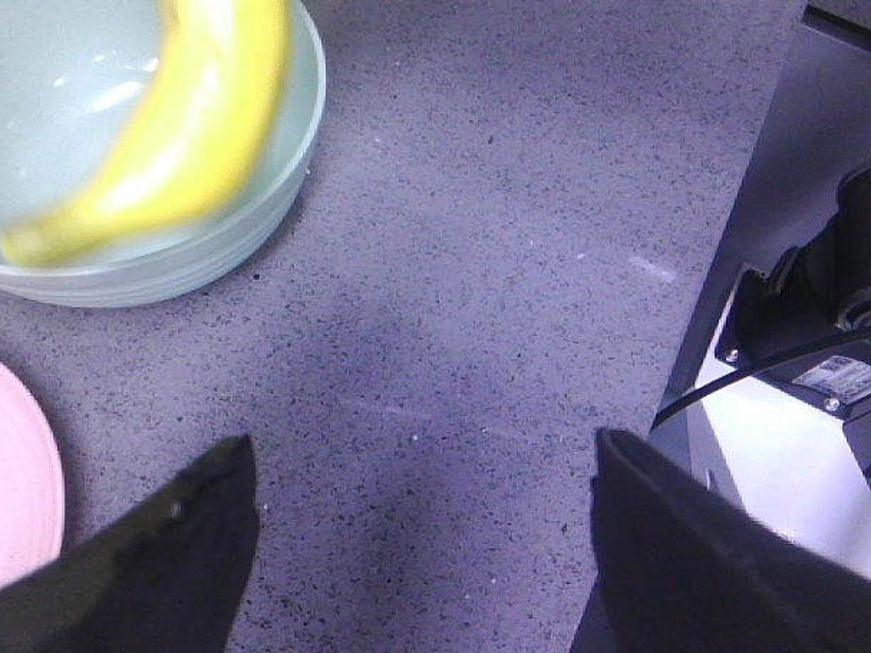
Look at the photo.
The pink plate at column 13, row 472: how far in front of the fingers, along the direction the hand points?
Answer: 6.6 in forward.
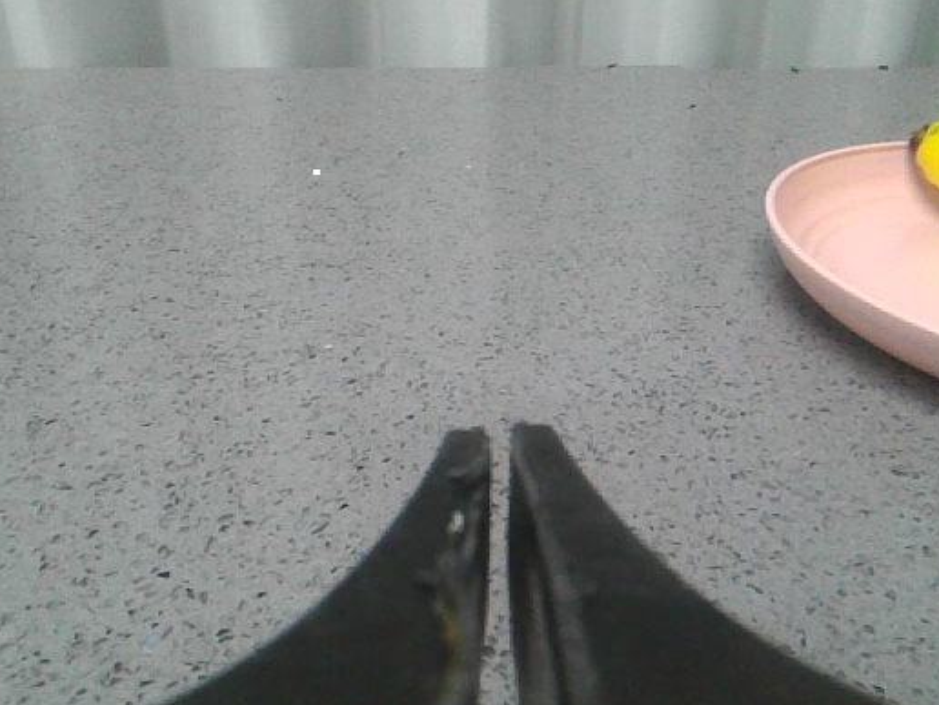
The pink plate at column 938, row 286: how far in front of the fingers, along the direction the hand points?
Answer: 8.0 in forward.
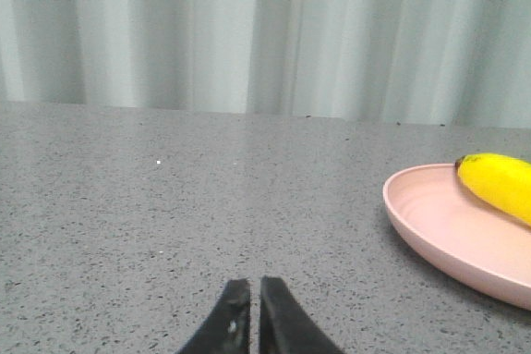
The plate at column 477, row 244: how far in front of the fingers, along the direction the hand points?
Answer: 7.5 in forward.
